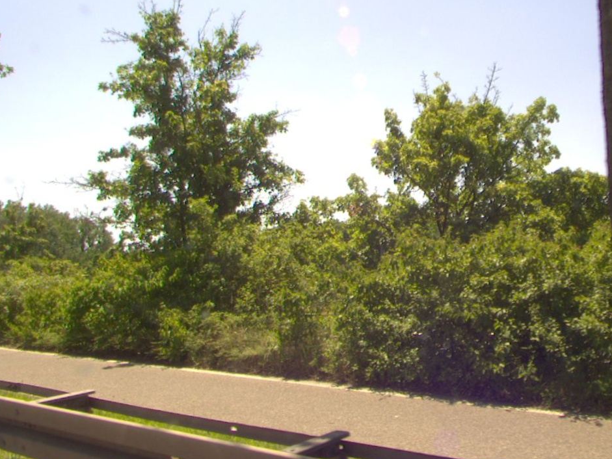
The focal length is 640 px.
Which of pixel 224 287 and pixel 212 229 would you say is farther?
pixel 212 229

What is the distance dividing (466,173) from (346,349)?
346cm

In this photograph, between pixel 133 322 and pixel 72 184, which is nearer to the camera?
pixel 133 322

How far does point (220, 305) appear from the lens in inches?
395

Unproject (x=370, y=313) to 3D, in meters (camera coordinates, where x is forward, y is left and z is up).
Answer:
(7.28, -0.75, -0.92)

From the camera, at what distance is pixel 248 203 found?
12.2 m

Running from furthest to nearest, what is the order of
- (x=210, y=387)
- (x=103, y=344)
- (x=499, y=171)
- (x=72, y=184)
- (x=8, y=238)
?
1. (x=8, y=238)
2. (x=72, y=184)
3. (x=103, y=344)
4. (x=499, y=171)
5. (x=210, y=387)

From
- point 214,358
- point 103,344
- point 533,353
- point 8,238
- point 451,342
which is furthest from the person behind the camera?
point 8,238

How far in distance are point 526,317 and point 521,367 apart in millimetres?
494

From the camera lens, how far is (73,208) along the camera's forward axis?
569 inches

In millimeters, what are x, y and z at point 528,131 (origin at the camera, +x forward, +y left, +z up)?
(9721, -3485, 1488)

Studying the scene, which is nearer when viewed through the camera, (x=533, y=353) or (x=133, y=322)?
(x=533, y=353)

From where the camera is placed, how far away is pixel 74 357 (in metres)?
10.7

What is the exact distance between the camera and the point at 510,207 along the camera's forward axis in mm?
8796

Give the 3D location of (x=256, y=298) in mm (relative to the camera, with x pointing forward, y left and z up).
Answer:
(9525, 690, -973)

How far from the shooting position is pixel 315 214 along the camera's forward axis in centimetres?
1305

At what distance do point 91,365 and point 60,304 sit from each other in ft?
6.65

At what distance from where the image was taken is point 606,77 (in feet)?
8.06

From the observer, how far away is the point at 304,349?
782 centimetres

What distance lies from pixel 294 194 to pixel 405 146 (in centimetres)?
451

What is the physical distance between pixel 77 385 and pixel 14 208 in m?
19.7

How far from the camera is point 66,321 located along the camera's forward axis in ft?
40.6

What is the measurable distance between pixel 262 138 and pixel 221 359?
581 centimetres
